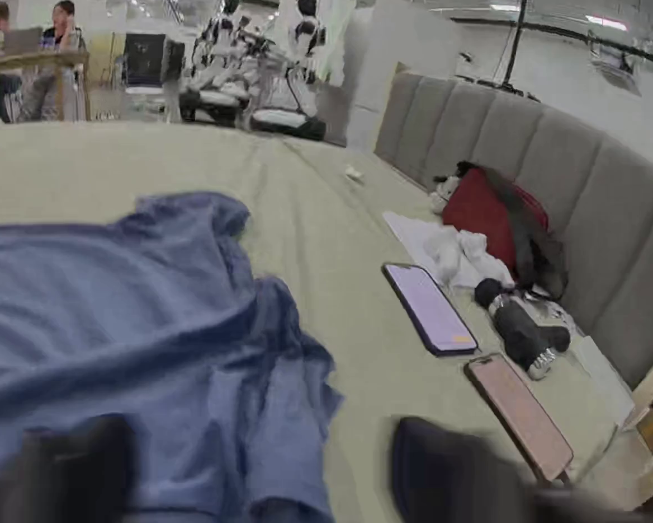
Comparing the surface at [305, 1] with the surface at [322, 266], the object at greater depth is the surface at [305, 1].
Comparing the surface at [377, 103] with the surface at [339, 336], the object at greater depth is the surface at [377, 103].
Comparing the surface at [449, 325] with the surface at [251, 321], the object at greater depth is the surface at [449, 325].
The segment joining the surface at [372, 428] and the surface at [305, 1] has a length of 324.2 cm.
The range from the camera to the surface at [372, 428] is 23.1 cm.
